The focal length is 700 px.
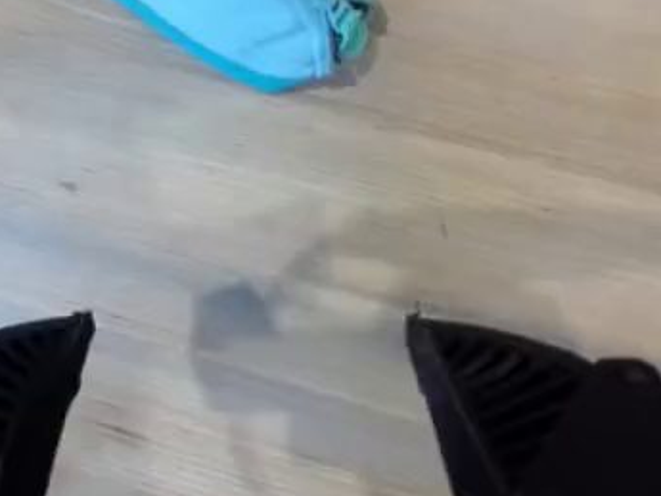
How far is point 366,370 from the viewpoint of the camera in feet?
1.243

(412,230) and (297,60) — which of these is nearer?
(297,60)

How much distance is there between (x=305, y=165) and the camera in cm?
37.4

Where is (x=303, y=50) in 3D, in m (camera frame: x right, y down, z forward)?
(-0.013, -0.088, 0.318)

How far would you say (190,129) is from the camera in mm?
373

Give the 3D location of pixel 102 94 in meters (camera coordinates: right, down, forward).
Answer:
(-0.124, -0.084, 0.373)

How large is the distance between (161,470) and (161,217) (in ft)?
0.465

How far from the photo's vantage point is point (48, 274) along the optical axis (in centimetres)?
37.7

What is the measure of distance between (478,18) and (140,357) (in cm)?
25.2

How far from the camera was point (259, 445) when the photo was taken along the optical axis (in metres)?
0.381

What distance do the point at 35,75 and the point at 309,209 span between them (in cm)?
16.8

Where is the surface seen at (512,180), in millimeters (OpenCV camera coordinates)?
(92, -34, 375)

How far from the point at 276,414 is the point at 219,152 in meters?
0.146

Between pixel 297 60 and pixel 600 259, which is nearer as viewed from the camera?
pixel 297 60

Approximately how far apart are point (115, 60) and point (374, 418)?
23.9cm

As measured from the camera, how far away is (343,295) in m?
0.377

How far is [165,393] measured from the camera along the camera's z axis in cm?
38.0

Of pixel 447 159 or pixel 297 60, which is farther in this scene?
pixel 447 159

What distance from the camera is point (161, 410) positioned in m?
0.380

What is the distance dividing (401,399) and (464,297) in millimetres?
63

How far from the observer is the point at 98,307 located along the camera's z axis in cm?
37.7
